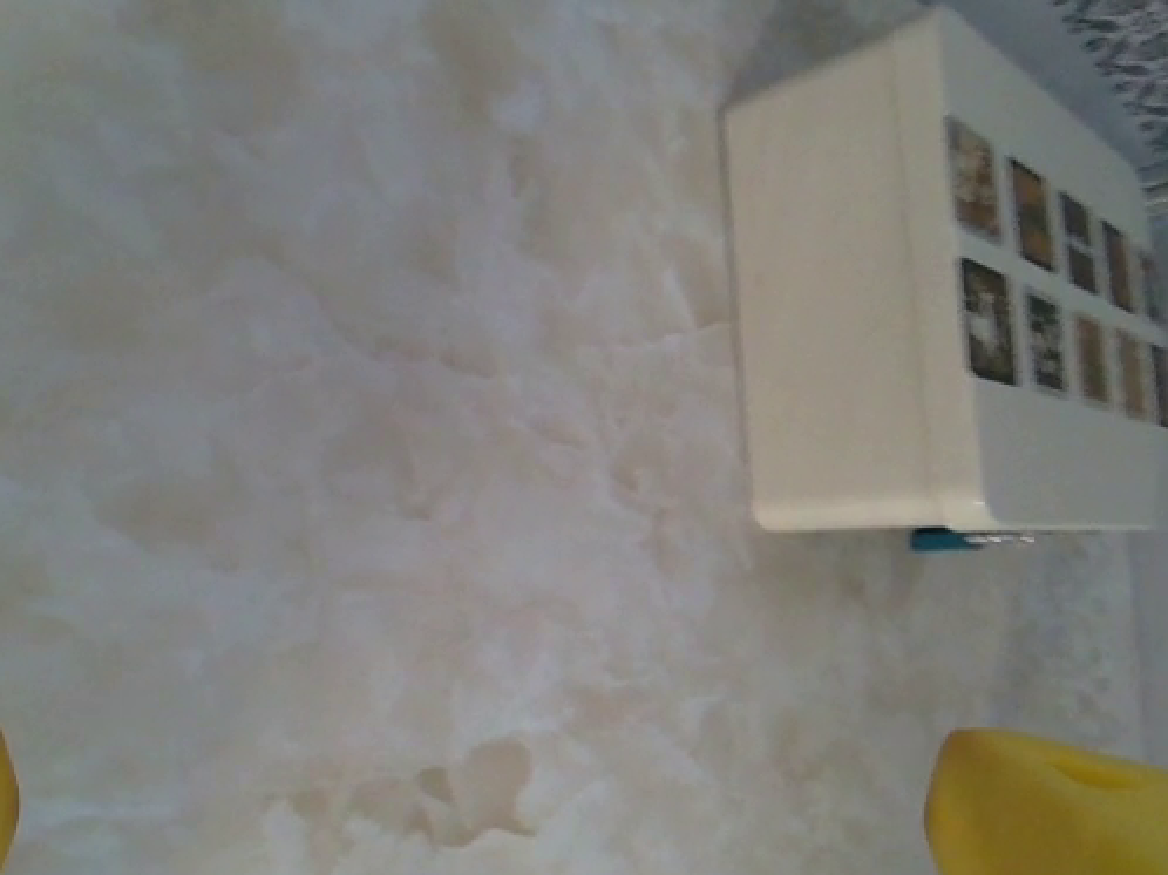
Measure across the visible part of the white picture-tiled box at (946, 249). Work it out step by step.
Actual size ≈ 17.2 cm
Edges: (930, 13), (967, 531)
Apparent size = √((967 - 930)² + (531 - 13)²) = 519 px
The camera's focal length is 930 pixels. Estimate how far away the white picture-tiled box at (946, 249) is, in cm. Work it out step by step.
Distance from the camera = focal length × actual size / apparent size = 930 × 17.2 / 519 = 30.8 cm
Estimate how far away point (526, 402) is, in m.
0.277
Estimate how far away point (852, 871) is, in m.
0.361
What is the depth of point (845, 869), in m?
0.357
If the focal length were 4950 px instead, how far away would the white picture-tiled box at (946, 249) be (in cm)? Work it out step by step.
Distance from the camera = focal length × actual size / apparent size = 4950 × 17.2 / 519 = 164.0 cm
